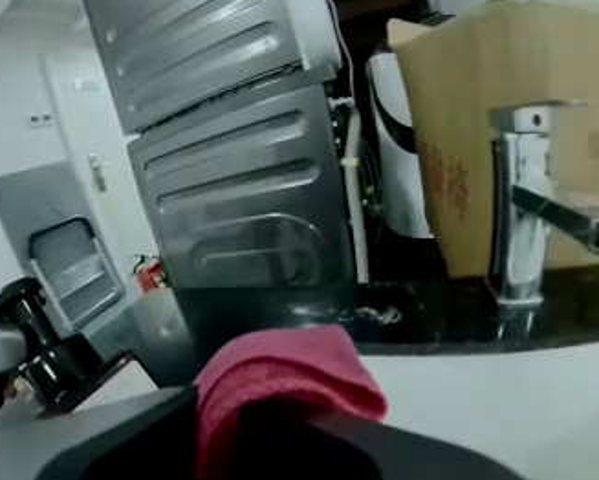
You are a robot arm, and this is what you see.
Prompt: does the dispenser at (44, 339) sit further than 9 inches away from the lens
Answer in JSON.
Response: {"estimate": false}

Prompt: Give the depth of the point at (196, 435) relative to the camera. Measure in inches. Roughly is fine. Answer in JSON.
Response: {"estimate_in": 3}

Prompt: Work out how far the point at (339, 94) is from the camera's viewpoint. Measure in inches. Roughly is fine. Answer in JSON.
Response: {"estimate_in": 22}

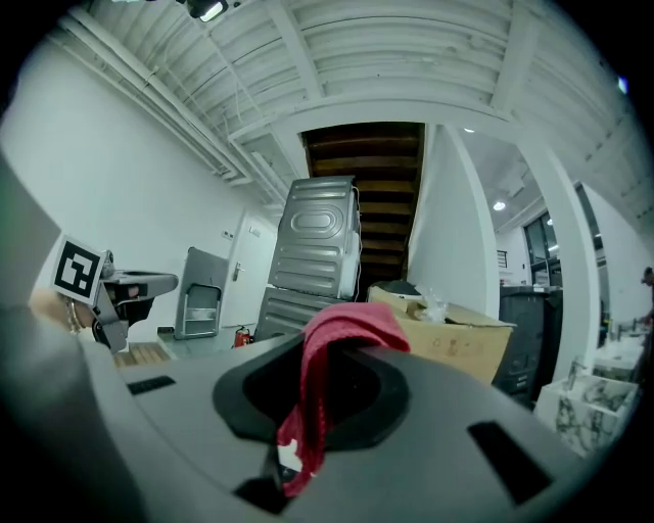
Prompt: does the cloth at (314, 371) sit further than 7 inches away from the lens
Answer in JSON.
Response: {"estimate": false}

Prompt: Give the depth of the point at (396, 342) relative to the camera. Measure in inches. Roughly is fine. Answer in JSON.
Response: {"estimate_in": 4}

Prompt: Work out how far the point at (257, 239) is from the camera's viewpoint. Measure in inches. Roughly is fine. Answer in JSON.
Response: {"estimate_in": 111}

